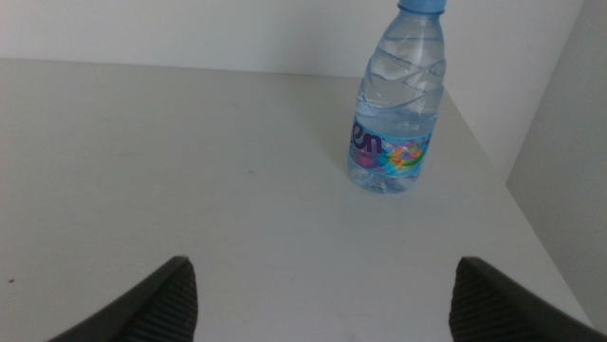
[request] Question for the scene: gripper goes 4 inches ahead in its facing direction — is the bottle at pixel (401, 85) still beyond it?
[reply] Yes.
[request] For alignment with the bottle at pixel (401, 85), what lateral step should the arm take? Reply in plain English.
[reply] The side offset from the fingertips to the bottle at pixel (401, 85) works out to 2.5 inches right.
